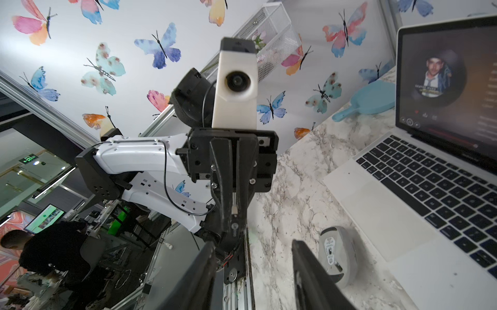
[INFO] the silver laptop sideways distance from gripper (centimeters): right: 30.4
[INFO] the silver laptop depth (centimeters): 32.1
